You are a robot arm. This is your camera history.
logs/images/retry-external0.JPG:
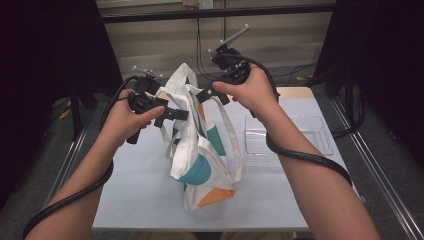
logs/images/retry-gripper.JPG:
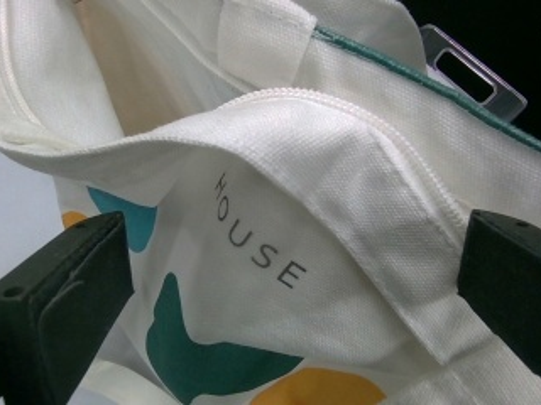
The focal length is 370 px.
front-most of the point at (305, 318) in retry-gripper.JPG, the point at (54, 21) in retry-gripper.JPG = the point at (305, 318) in retry-gripper.JPG
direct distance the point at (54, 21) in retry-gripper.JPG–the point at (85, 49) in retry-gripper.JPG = 0.8 inches
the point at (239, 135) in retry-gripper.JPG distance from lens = 3.5 inches
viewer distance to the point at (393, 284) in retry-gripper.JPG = 4.3 inches
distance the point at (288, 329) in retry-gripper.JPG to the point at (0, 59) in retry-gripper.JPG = 5.7 inches
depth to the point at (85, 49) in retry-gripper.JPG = 7.1 inches
